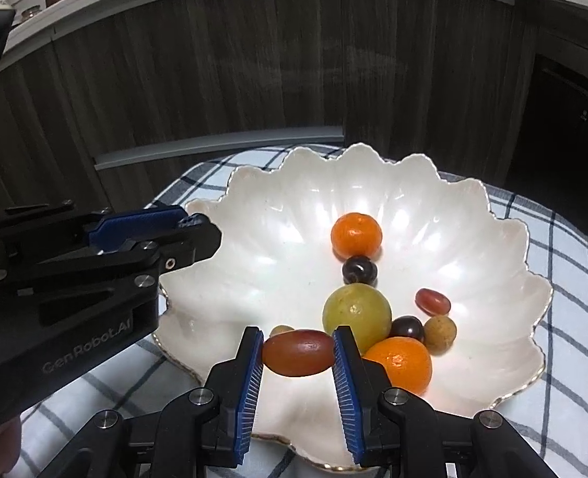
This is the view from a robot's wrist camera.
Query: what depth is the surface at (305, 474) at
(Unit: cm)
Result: Roughly 16.1 cm.
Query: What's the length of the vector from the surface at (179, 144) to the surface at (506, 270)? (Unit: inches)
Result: Roughly 25.1 in.
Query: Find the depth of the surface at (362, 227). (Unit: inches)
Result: Roughly 10.5 in.
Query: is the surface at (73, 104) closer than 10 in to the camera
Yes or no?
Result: No.
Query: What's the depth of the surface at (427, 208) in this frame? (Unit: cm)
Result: Roughly 28.5 cm.
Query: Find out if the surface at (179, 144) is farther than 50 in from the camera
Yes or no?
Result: No.
